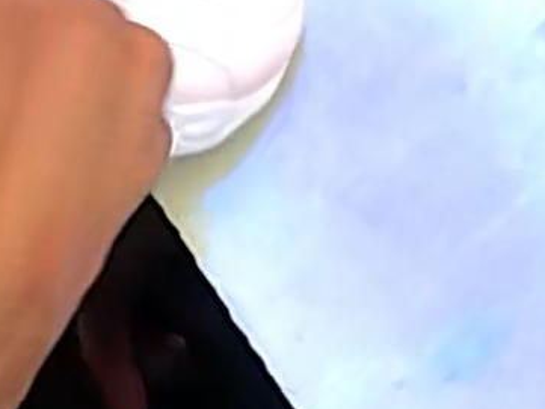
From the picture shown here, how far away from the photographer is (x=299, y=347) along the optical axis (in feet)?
1.244

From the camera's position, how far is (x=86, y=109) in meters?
0.240

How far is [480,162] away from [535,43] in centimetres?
4.6

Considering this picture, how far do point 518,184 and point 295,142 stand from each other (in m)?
0.078

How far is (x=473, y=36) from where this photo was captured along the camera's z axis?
396 millimetres

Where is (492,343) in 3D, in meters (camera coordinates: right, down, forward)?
(0.072, 0.046, 0.374)

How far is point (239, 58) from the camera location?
0.345 metres

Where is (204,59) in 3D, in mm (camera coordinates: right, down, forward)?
(-19, -41, 330)

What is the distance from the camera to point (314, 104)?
0.401m

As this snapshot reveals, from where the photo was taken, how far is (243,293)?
1.262ft

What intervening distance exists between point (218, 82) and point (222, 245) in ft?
0.238

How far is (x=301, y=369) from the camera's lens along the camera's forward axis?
0.378 meters

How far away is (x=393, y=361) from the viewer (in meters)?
0.376

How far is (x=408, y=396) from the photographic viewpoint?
0.373m

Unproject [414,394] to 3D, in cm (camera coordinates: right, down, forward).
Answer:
(4.6, 6.2, 37.3)
